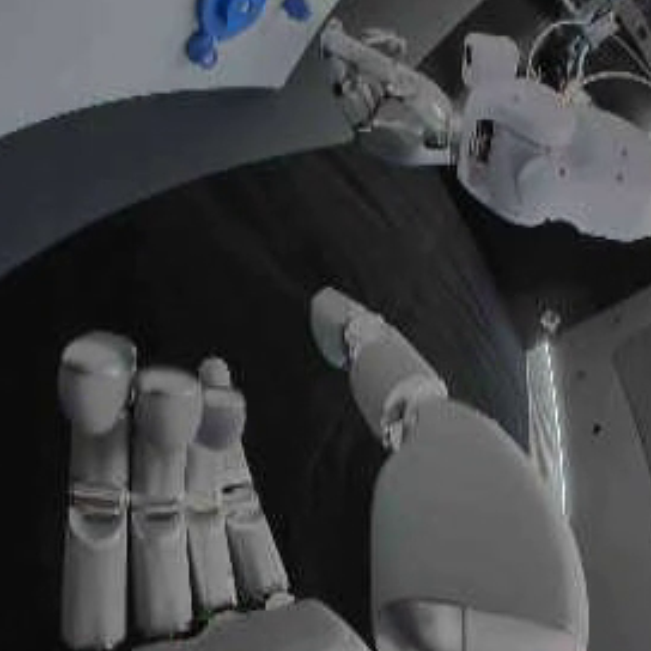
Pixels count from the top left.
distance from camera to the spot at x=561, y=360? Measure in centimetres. roughly 247.3 centimetres
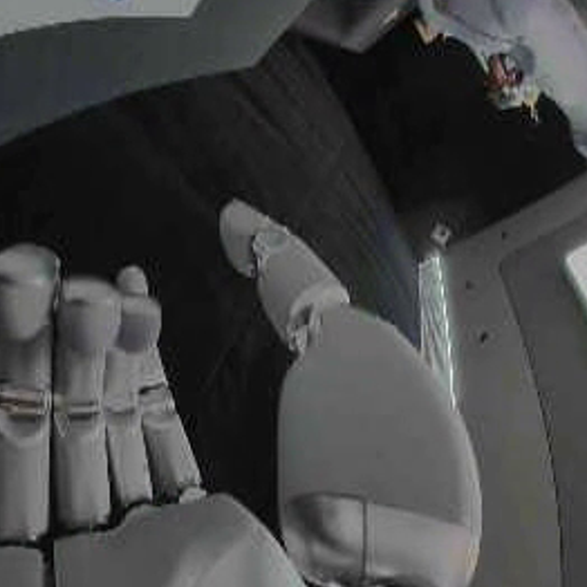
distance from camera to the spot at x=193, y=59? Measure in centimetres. roughly 42.0 centimetres
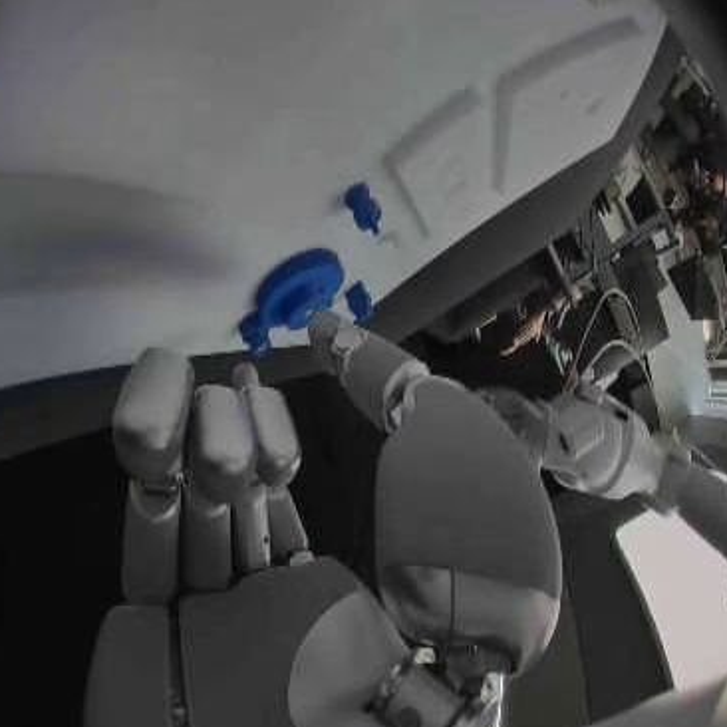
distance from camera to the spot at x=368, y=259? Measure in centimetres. roughly 21.1 centimetres
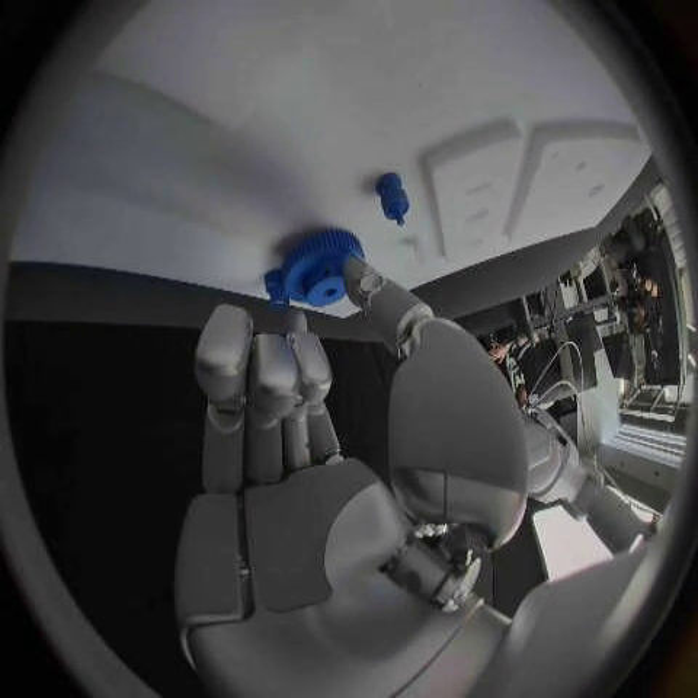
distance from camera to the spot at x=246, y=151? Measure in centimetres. roughly 5.9 centimetres
